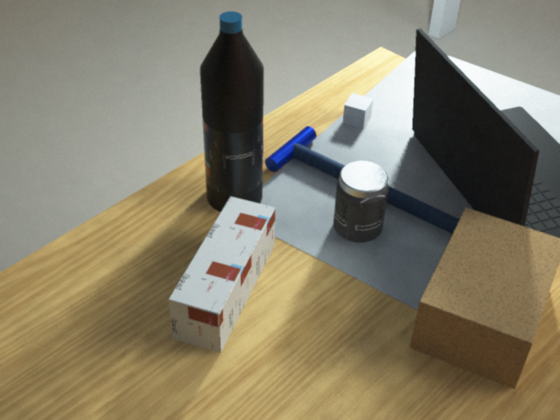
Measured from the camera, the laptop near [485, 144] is one thousand one hundred fifteen millimetres away.
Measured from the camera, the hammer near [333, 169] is one thousand two hundred fifty-two millimetres away.
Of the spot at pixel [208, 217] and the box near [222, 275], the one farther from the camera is the spot at pixel [208, 217].
